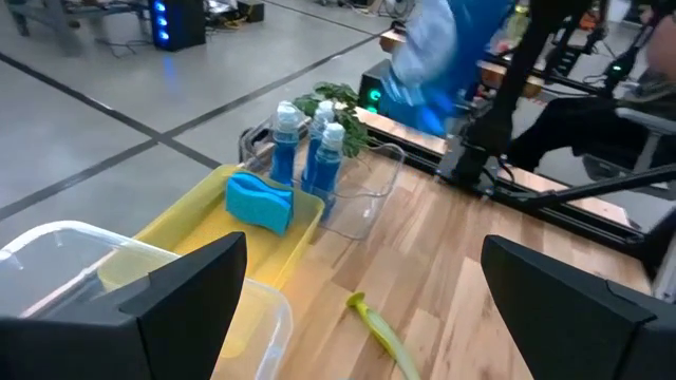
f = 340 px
How far is the sponge at 259,204 from the end effector fingertips, in millimetres? A rough figure will do. Tell me briefly. About 438 millimetres from the sponge at 259,204.
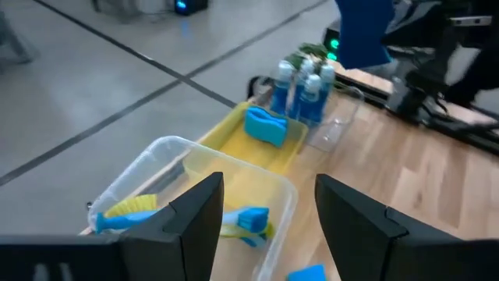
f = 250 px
How far is the blue dish brush at 248,218 from the end effector fingertips, in millimetres? A rough figure will do. Tell me briefly. About 308 millimetres from the blue dish brush at 248,218.
